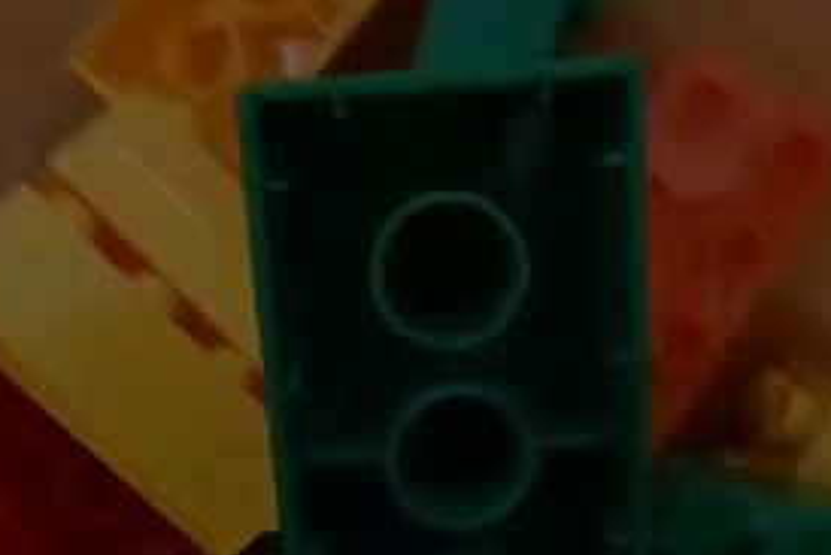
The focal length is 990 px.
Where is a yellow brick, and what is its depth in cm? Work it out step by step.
Pixel: (68, 319)
Endpoints: (68, 430), (171, 322)
Apparent span = √((171 - 68)² + (430 - 322)²) = 149 px
Real span ≈ 2.2 cm
Depth = focal length × real span / apparent span = 990 × 2.2 / 149 = 14.6 cm
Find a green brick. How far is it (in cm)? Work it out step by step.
Pixel: (444, 189)
Endpoints: (275, 447), (644, 421)
Apparent span = √((644 - 275)² + (447 - 421)²) = 370 px
Real span ≈ 3.1 cm
Depth = focal length × real span / apparent span = 990 × 3.1 / 370 = 8.3 cm
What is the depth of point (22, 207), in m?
0.14
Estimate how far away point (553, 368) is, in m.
0.09
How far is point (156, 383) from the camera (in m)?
0.15
